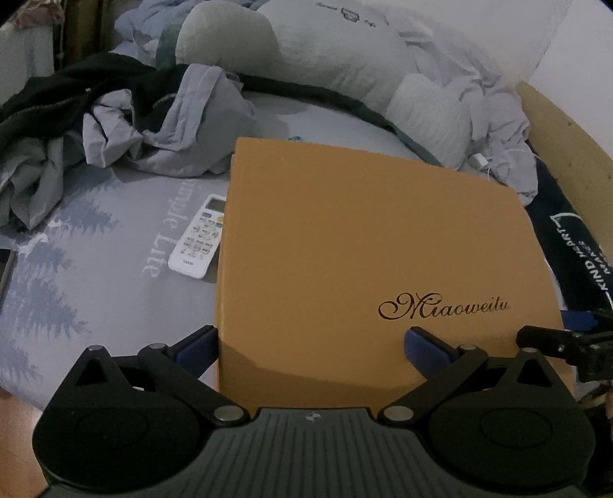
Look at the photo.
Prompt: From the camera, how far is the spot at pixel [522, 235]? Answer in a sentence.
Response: I'd say 217 millimetres.

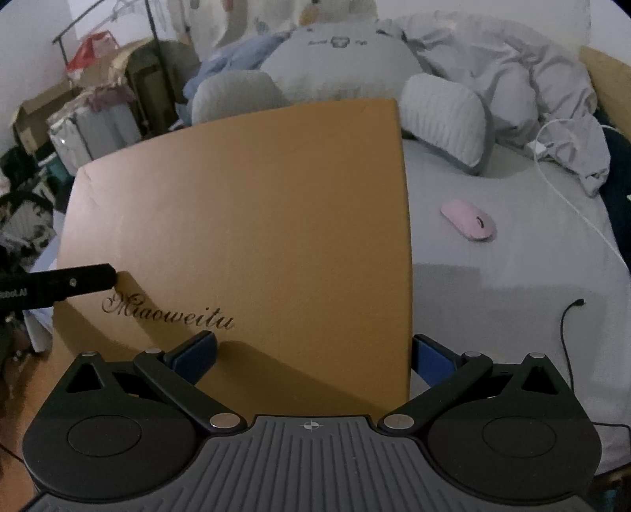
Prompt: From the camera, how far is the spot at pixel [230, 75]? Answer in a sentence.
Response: I'd say 597 millimetres.

